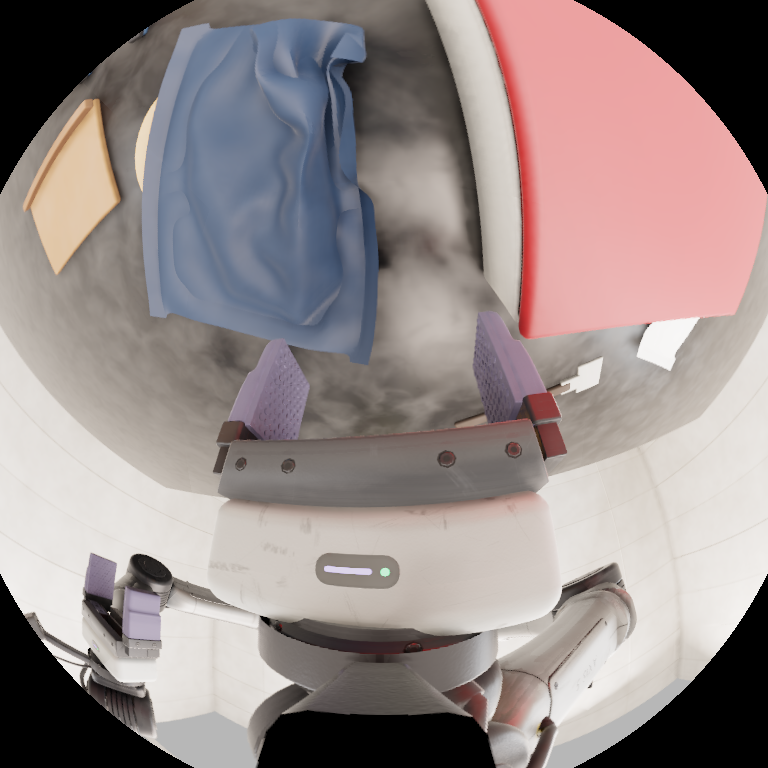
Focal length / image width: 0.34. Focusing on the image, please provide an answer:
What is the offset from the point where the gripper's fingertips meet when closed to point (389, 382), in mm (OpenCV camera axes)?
(6, 15, 108)

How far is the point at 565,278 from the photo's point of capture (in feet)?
0.290

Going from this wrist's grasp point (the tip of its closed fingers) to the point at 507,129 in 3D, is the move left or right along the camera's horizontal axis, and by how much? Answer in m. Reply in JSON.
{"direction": "right", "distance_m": 0.047}

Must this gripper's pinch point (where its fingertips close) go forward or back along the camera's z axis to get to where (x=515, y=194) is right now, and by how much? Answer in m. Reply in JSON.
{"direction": "back", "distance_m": 0.056}

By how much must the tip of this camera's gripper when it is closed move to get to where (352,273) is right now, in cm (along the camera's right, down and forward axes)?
(-2.0, -5.5, 2.4)

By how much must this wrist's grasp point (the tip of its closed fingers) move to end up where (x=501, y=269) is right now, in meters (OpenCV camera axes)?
(0.063, -0.045, -0.012)

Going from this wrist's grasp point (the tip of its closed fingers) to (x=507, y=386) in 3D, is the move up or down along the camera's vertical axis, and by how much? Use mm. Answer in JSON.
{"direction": "down", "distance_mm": 17}

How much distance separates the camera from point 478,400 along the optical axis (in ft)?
0.853

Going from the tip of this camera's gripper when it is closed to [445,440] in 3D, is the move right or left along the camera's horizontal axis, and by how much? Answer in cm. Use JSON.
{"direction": "right", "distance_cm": 1.7}

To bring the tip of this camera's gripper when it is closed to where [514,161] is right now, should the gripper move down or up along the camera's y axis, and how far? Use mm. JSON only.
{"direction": "up", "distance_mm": 69}

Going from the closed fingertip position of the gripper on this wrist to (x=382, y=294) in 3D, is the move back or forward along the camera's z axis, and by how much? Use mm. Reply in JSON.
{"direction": "forward", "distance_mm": 41}

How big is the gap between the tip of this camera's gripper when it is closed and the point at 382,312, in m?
0.063

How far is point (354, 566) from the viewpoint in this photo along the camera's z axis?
46 mm

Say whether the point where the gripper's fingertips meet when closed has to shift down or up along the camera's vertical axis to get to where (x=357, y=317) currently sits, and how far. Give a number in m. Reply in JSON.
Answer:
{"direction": "up", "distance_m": 0.029}

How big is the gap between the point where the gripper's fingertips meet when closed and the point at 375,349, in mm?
80

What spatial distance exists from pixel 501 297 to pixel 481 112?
0.333 ft

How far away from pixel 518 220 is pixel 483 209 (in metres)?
0.043

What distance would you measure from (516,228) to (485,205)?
0.126 feet

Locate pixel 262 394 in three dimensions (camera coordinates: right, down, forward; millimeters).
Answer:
(-51, 4, 100)

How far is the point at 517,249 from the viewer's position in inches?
3.66
